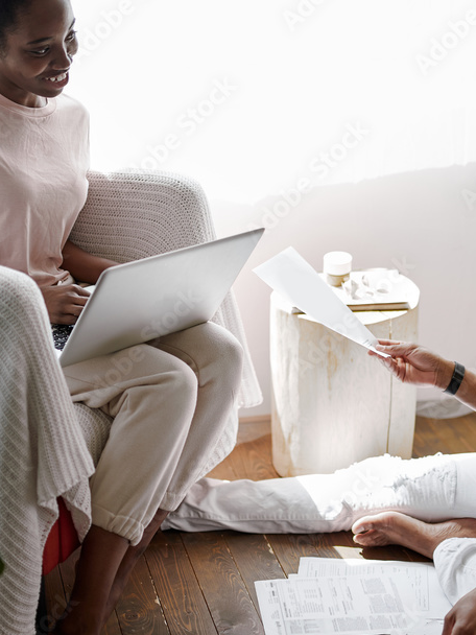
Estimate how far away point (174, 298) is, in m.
1.565
